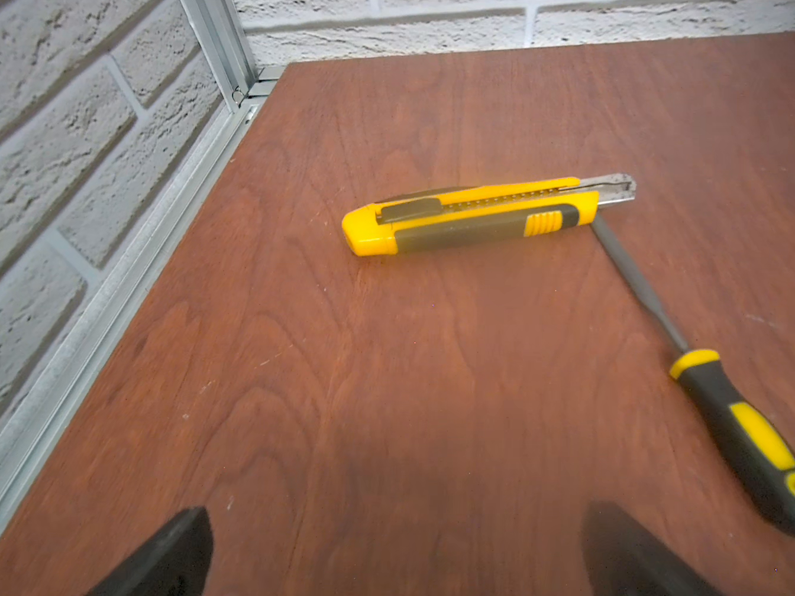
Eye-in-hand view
How far to the left or right of where the gripper is pointing is the yellow-and-black utility knife near (435, 219)? Use metres.
0.018 metres right.
Left of the end effector or right of it, where's the black-and-yellow handle near (794, 502)?
1: left
2: right
2
what depth is the yellow-and-black utility knife near (435, 219) at
1: 0.116 metres
2: 0.211 metres
2
tcp to the black-and-yellow handle near (794, 502) along the approach axis, how far
Use metres.
0.020 metres.
